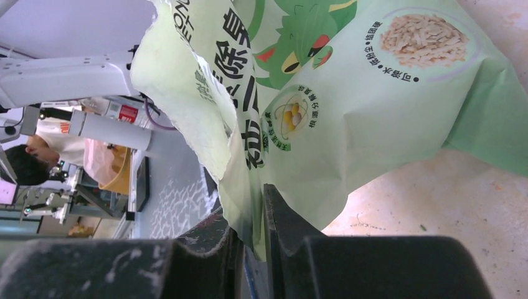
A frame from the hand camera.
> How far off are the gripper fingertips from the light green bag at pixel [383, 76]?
4 inches
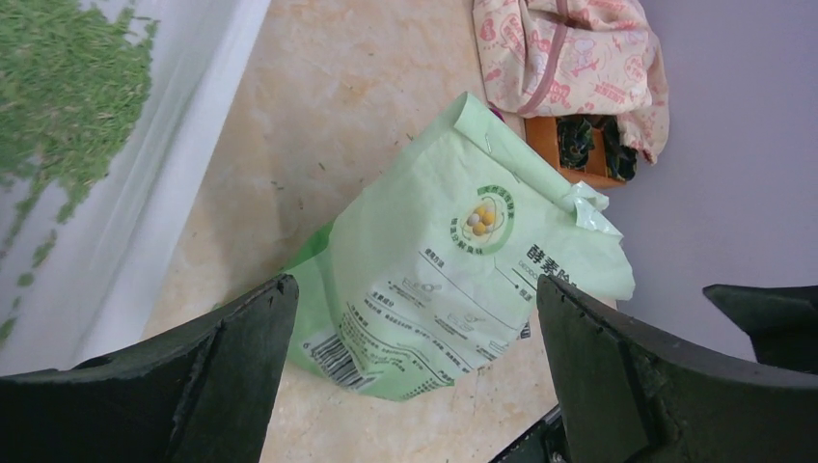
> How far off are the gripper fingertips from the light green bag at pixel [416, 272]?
5 inches
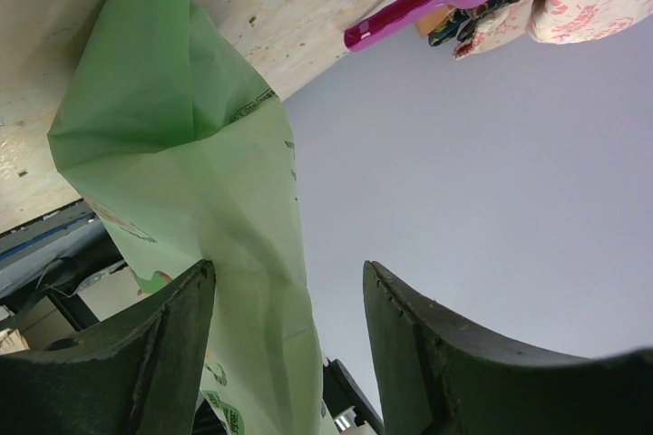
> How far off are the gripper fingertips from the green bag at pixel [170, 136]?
3 inches
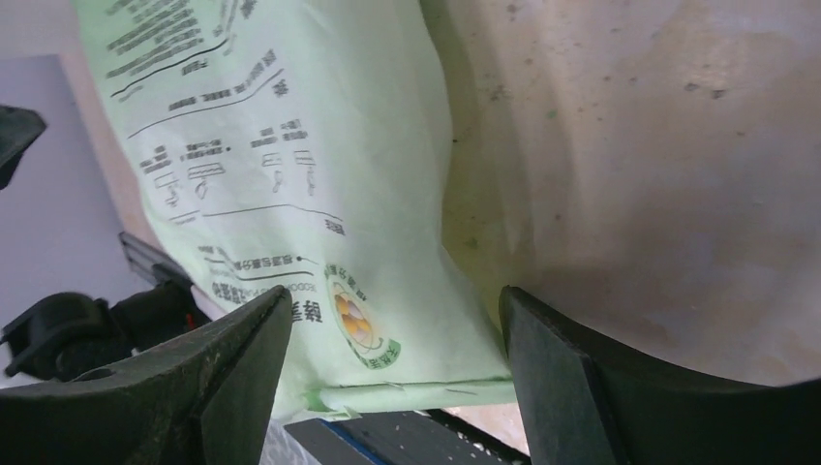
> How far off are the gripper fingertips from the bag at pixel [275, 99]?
3 inches
